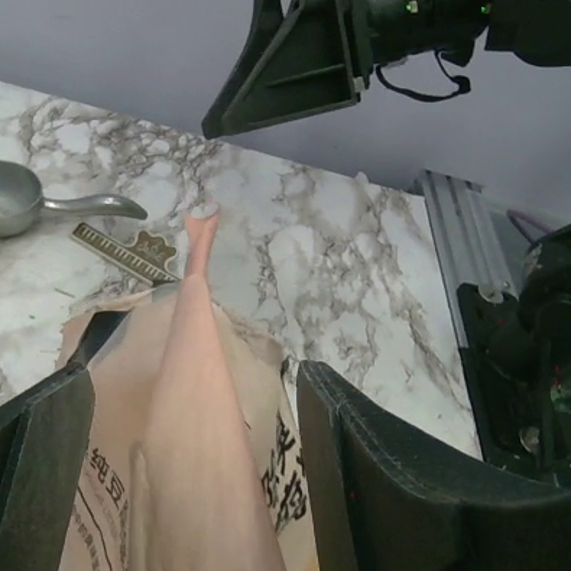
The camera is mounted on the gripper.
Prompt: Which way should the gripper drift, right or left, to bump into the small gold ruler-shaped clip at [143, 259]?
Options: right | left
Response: left

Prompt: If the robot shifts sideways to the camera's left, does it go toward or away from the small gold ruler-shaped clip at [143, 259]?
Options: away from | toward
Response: toward

